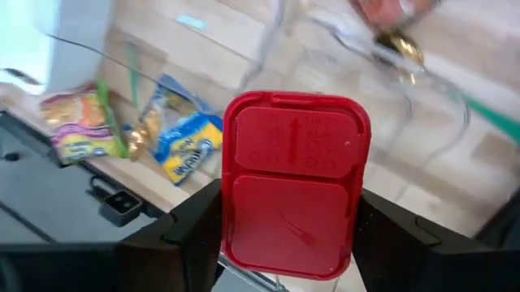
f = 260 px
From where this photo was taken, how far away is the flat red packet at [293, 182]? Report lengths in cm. 8.8 cm
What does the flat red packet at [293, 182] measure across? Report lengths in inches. 1.8 in
